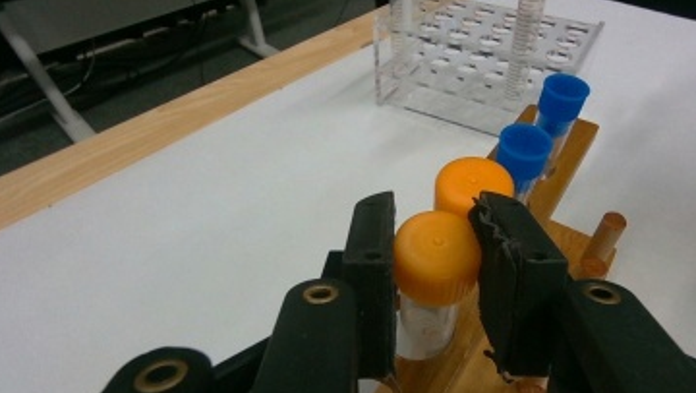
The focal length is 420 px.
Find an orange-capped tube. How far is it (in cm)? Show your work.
Position in the image: (472, 175)
Opposite edges: (435, 186), (513, 186)
Span in pixels = 513 - 435 = 78 px
Physical span ≈ 1.9 cm
Distance from the camera = focal length · physical span / span in pixels = 420 · 1.9 / 78 = 10.2 cm
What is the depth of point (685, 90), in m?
0.375
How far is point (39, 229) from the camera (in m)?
0.269
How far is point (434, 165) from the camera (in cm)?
30.9
